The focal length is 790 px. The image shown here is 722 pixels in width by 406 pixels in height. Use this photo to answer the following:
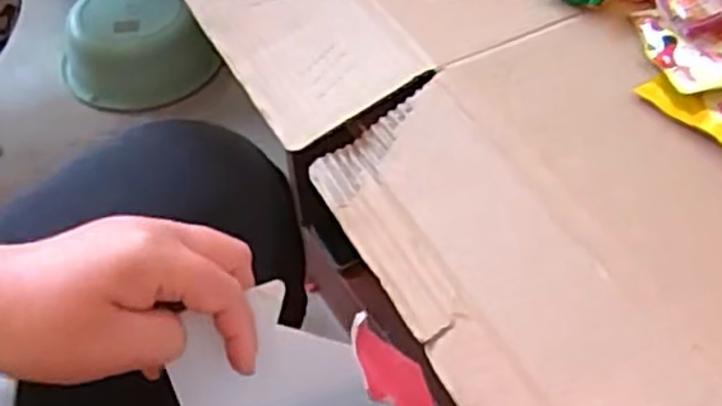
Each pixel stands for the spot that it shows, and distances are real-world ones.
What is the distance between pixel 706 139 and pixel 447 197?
0.561 feet

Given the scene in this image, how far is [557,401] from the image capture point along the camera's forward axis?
422 mm

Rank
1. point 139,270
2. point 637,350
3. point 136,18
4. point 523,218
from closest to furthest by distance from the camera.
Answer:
point 139,270 → point 637,350 → point 523,218 → point 136,18

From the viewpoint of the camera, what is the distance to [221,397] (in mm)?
405

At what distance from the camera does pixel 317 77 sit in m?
0.58

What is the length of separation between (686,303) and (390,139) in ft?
0.71

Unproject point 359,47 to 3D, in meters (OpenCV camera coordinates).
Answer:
(-0.001, -0.114, 0.581)

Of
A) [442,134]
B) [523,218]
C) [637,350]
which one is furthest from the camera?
[442,134]

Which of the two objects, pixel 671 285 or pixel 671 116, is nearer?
pixel 671 285

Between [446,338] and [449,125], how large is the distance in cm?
14.8

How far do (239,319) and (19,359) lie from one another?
9.3cm

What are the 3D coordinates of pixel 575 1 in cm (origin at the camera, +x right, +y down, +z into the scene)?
(16.0, -15.0, 58.0)

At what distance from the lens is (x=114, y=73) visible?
119.8cm

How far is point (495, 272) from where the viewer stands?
1.531ft

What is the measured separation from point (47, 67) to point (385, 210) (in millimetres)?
892

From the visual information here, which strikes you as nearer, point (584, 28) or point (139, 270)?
point (139, 270)

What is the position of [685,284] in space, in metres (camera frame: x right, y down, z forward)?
(0.180, 0.045, 0.436)

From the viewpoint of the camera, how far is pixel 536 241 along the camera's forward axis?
1.533 ft

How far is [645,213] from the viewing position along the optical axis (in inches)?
18.43

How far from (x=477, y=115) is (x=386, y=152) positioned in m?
0.07

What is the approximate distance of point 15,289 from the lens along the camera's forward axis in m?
0.34

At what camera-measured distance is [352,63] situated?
0.58m
